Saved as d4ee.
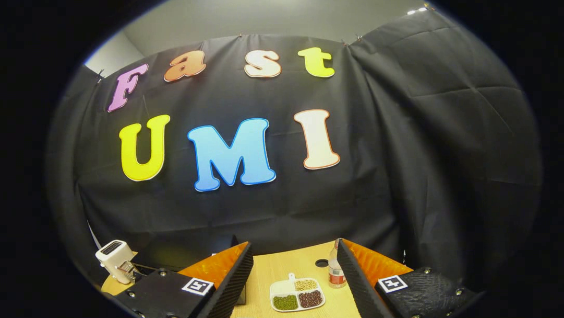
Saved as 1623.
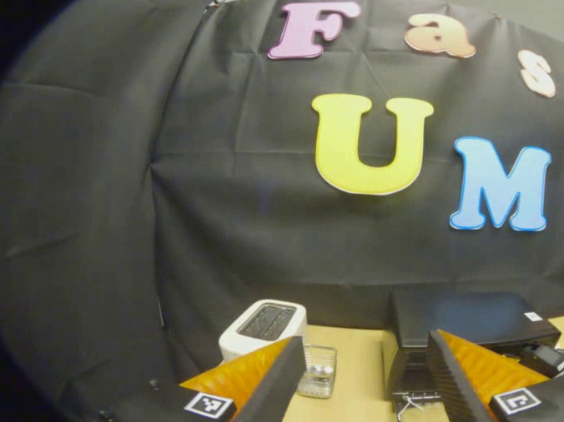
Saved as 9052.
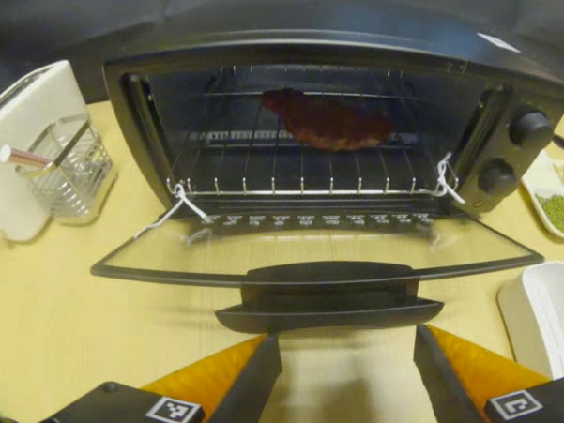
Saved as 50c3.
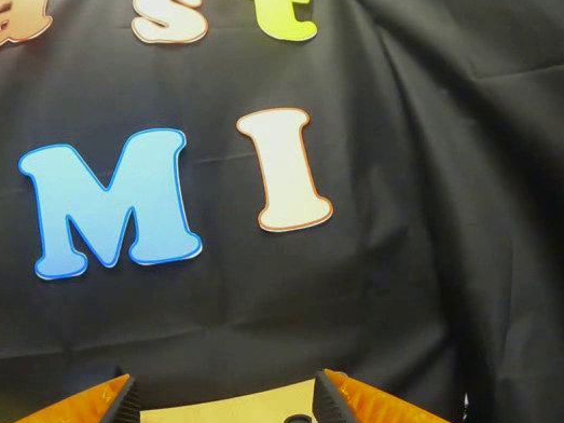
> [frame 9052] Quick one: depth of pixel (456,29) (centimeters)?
19.5cm
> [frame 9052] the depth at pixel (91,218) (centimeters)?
31.1cm
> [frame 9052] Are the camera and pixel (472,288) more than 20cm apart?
Yep
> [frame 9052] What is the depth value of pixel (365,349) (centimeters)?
21.8cm
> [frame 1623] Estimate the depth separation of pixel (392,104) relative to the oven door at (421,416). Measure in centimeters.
34.4cm
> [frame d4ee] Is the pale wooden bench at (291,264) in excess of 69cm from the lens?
Nope
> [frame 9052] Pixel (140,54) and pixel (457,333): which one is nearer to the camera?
Pixel (140,54)
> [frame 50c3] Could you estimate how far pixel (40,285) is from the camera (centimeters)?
53.4cm
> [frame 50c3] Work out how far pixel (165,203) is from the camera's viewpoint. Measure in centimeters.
65.1cm
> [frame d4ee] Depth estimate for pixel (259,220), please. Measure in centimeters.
63.6cm
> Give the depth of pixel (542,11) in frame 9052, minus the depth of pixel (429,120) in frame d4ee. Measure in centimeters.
-23.1cm
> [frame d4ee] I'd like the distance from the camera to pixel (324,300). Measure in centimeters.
28.5cm
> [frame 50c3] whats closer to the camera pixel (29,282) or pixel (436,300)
Pixel (29,282)
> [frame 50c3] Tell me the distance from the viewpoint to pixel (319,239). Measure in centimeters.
76.3cm
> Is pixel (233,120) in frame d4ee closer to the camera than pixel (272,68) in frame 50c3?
Yep
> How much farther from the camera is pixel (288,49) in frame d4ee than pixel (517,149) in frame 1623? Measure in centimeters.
22.2cm
